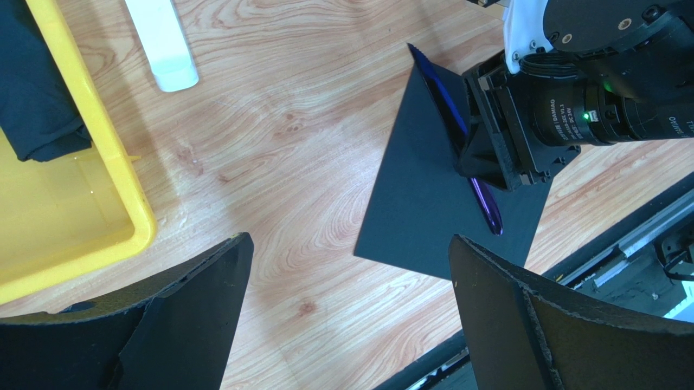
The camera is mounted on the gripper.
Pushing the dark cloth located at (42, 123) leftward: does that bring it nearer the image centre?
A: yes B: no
B
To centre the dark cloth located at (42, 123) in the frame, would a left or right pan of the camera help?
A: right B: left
B
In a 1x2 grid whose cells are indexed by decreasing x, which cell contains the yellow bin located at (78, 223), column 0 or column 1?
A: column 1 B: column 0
A
